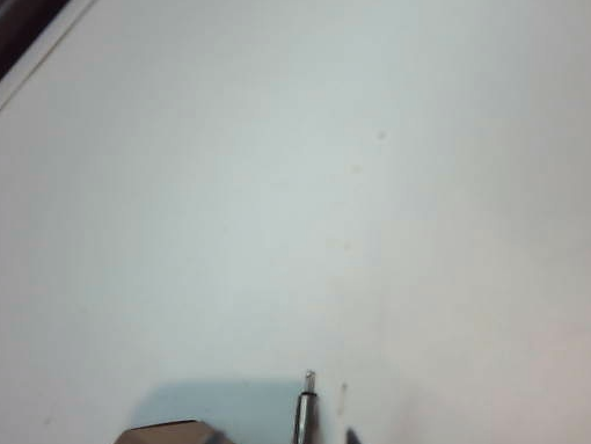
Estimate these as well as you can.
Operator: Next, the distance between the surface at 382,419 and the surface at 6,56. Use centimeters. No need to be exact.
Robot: Estimated: 32 centimeters.
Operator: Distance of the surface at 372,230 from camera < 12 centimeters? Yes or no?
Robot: No.
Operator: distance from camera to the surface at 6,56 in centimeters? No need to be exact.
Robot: It's about 35 centimeters away.
